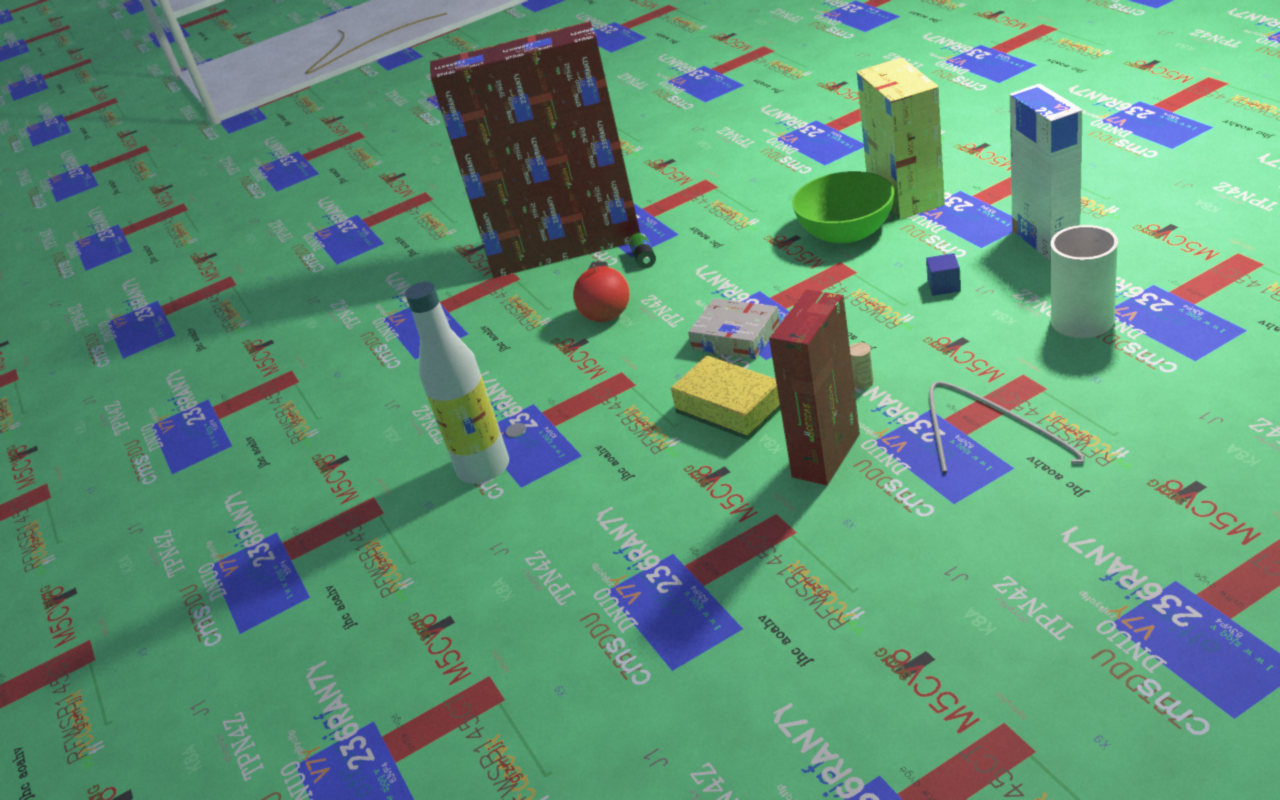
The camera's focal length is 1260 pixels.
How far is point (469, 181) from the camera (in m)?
1.604
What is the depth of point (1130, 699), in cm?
98.9
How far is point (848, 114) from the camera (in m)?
1.865
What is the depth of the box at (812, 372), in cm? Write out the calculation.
Real span ≈ 19.2 cm
Endpoints: (803, 293), (826, 485)
Span in pixels = √((826 - 803)² + (485 - 293)²) = 193 px
Distance from the camera = focal length × real span / span in pixels = 1260 × 19.2 / 193 = 125.3 cm
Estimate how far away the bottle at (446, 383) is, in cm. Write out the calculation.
Real span ≈ 5.8 cm
Endpoints: (425, 391), (479, 372)
Span in pixels = √((479 - 425)² + (391 - 372)²) = 57 px
Distance from the camera = focal length × real span / span in pixels = 1260 × 5.8 / 57 = 128.2 cm
